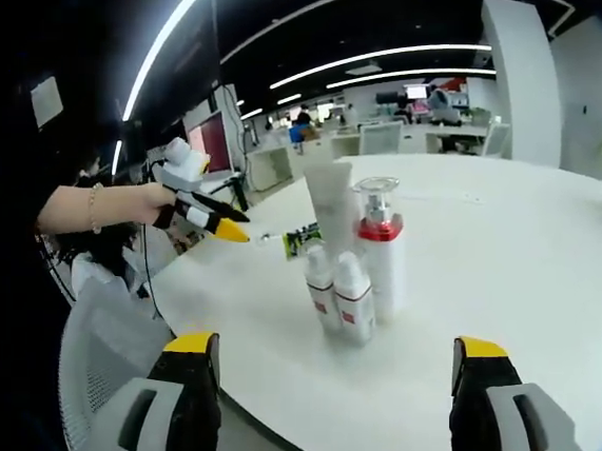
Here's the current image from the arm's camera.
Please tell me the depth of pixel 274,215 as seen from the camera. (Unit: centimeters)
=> 66.5
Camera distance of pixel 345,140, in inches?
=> 100.4
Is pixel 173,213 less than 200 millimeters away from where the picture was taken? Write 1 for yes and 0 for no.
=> 0
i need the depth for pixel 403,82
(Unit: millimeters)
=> 4367
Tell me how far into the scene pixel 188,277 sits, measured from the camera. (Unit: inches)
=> 18.3
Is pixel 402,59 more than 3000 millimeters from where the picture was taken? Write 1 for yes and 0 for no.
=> 1
